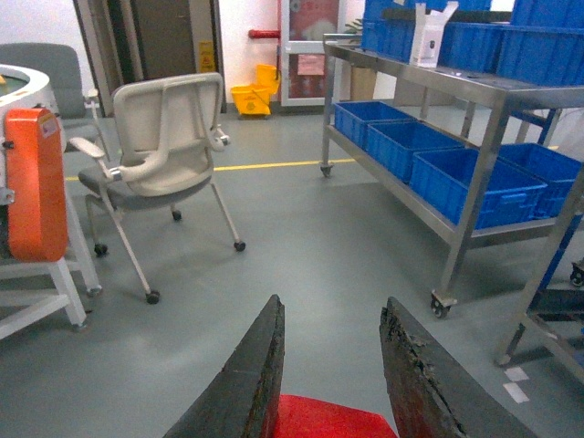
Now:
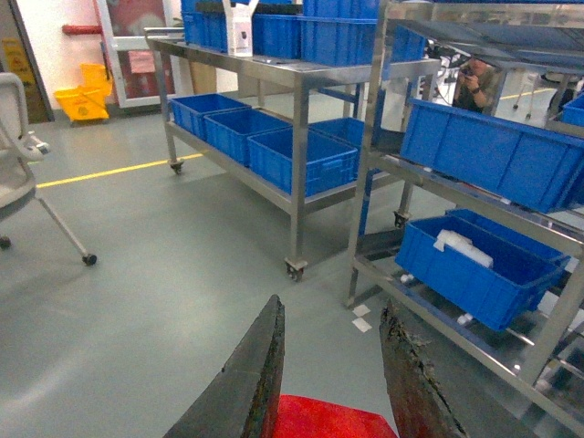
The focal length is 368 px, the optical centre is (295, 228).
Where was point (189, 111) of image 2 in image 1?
[352, 118]
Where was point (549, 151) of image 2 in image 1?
out of view
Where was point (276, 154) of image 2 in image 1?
[446, 177]
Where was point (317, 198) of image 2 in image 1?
[486, 233]
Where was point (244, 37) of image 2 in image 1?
[431, 47]
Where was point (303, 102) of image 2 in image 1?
[501, 125]
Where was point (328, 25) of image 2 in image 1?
[544, 36]
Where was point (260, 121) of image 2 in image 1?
[424, 136]
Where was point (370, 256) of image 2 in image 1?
[545, 316]
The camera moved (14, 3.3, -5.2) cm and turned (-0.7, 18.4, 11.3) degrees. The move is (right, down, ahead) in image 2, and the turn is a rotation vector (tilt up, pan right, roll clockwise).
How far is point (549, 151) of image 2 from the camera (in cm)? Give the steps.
Same point in image 1: out of view, so can't triangulate
Depth ≈ 80.5 cm
